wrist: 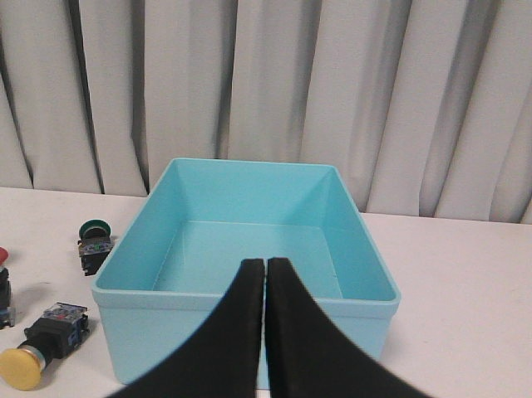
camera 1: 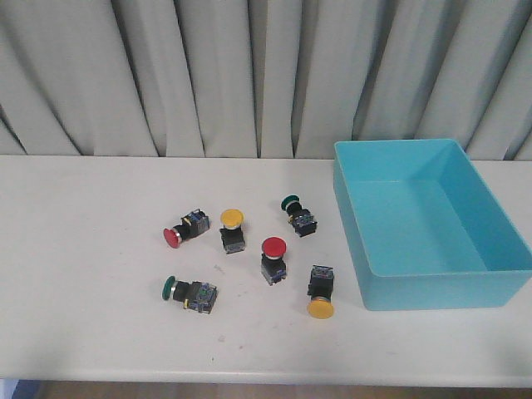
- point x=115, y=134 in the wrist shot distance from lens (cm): 62.7
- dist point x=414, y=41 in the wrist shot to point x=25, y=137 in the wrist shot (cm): 60.0
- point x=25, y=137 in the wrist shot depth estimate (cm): 65.3
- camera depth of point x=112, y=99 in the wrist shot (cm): 60.1
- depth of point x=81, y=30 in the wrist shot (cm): 57.9
